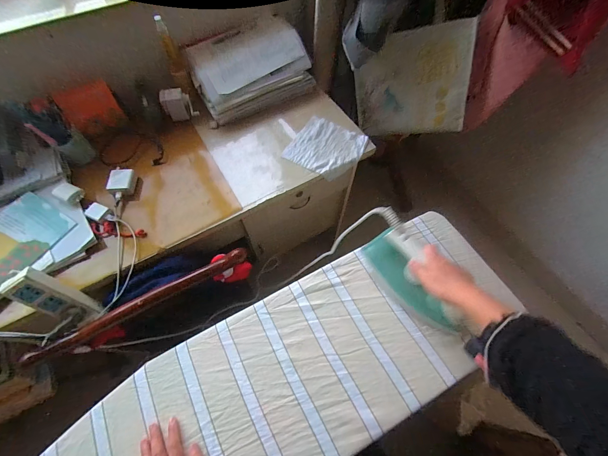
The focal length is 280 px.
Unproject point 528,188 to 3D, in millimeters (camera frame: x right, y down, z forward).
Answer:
(825, -144, 1030)

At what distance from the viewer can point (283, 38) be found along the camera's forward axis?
2.441ft

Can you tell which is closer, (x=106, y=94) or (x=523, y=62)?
(x=106, y=94)

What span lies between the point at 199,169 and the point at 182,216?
0.134 m

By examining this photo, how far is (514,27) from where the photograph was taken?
701 millimetres

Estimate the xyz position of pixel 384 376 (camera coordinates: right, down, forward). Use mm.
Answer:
(147, 275, 512)

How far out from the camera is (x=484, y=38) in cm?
75.7

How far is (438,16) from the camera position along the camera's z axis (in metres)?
0.766

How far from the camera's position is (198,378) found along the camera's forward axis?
0.513m

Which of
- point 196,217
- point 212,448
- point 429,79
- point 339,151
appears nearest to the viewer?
point 212,448

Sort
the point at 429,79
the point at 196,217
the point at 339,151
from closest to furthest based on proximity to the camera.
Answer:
the point at 196,217 → the point at 339,151 → the point at 429,79

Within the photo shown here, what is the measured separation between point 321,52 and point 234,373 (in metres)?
0.859

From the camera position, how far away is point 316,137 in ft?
2.443

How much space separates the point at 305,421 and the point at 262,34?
35.65 inches

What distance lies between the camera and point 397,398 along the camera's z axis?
49.5 cm

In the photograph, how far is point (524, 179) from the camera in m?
1.009

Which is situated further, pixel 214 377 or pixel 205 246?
pixel 205 246

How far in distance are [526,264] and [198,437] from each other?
1.314 m

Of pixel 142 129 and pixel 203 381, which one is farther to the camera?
pixel 142 129

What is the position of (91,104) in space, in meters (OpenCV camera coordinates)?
(-0.513, -0.298, 0.666)

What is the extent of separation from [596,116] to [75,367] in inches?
63.62

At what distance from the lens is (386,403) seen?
49.1 centimetres

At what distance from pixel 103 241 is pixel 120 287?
122 millimetres
